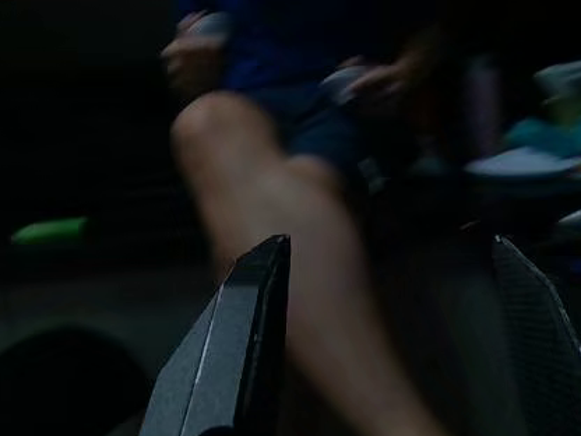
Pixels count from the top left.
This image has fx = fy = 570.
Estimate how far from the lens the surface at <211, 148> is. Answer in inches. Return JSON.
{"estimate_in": 24.2}

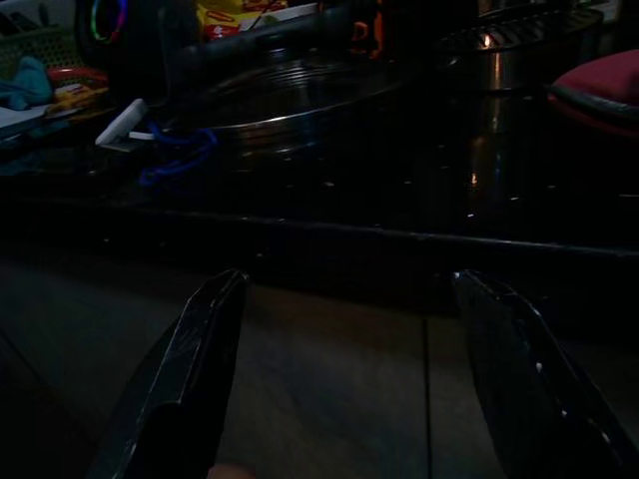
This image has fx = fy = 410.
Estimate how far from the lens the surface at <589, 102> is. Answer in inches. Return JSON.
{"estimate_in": 8.0}

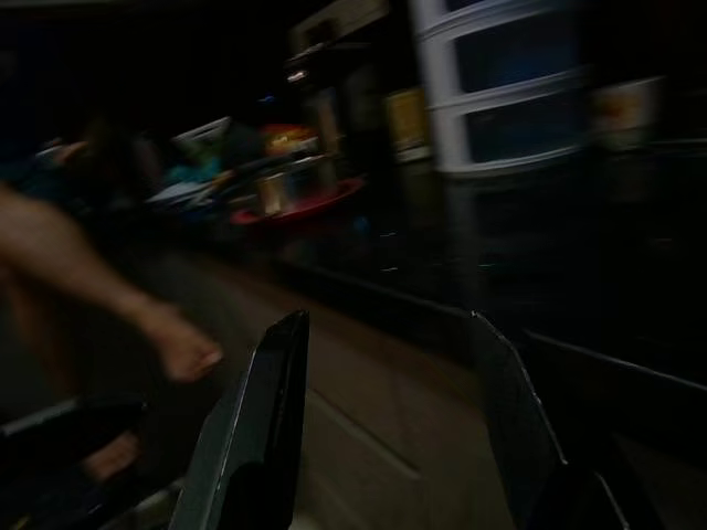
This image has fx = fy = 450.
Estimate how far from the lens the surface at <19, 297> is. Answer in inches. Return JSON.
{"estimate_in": 35.9}

